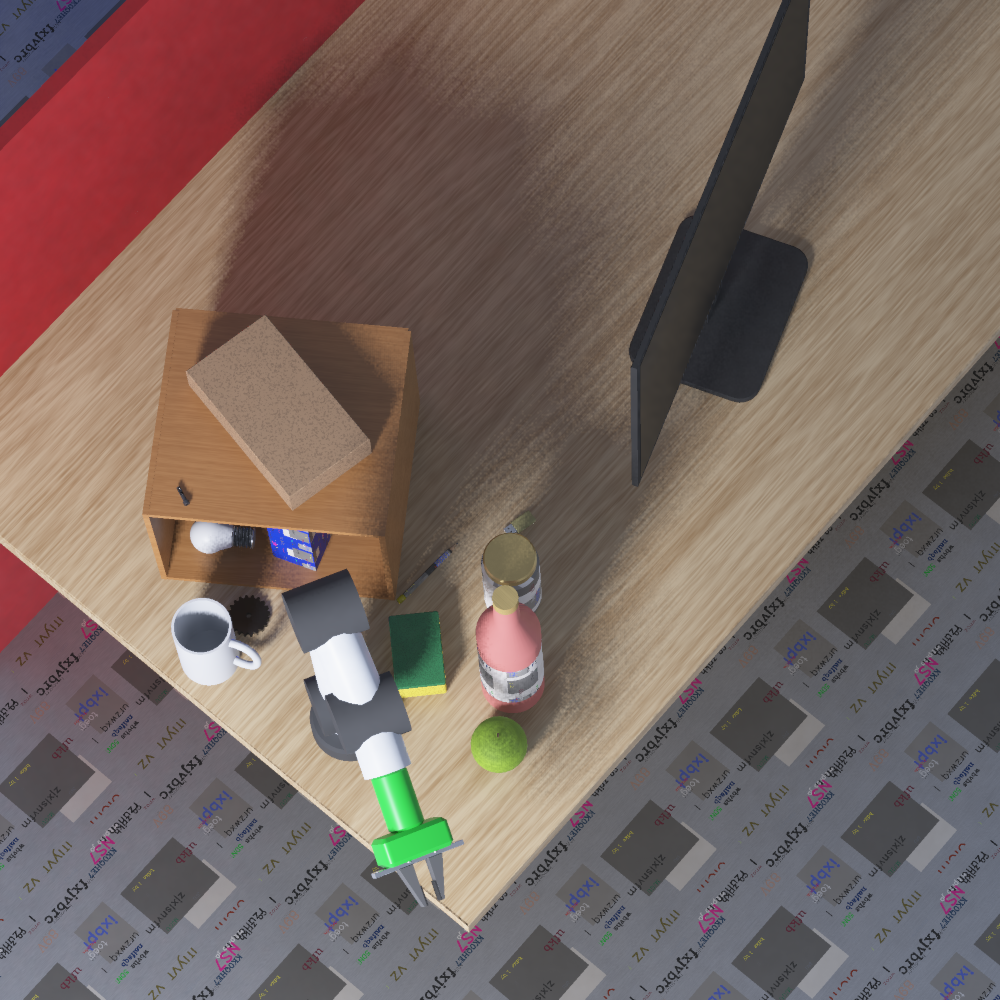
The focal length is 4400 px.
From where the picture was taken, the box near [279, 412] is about 5.13 m away.
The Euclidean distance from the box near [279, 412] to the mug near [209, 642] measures 0.34 m.
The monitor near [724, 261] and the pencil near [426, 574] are 0.52 m apart.
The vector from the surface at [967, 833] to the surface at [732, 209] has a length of 1.12 m.
